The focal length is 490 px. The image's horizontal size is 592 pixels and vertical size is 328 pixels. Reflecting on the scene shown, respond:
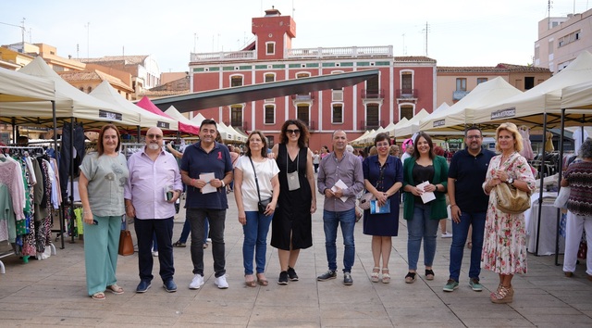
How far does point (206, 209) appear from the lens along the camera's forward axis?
5.12 meters

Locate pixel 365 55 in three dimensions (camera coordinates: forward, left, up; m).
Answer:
(42.50, -6.01, 9.35)

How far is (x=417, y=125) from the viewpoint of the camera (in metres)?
14.8

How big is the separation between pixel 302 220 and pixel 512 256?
82.1 inches

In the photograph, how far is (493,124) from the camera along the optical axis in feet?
36.4

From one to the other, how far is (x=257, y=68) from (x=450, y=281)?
40.7m

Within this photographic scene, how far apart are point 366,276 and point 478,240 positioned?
1336mm

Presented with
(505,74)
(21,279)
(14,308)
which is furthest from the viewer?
(505,74)

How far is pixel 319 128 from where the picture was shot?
44.1m

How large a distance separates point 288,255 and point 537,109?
150 inches

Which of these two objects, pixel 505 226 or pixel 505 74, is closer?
pixel 505 226

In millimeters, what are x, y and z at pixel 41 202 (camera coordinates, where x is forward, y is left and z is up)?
(6062, 3128, -471)

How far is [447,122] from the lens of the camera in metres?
10.2

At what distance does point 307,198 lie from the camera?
17.4 feet

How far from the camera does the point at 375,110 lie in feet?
144

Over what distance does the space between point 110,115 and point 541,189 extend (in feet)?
22.1

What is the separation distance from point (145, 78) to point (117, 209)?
188 feet

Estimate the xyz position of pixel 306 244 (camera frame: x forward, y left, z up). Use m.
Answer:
(5.36, -0.12, -0.87)

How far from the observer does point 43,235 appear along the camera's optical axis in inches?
246

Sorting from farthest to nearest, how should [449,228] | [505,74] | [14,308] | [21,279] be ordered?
1. [505,74]
2. [449,228]
3. [21,279]
4. [14,308]

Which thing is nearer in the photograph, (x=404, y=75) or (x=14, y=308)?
(x=14, y=308)

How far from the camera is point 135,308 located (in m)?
4.44

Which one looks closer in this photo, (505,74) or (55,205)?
(55,205)
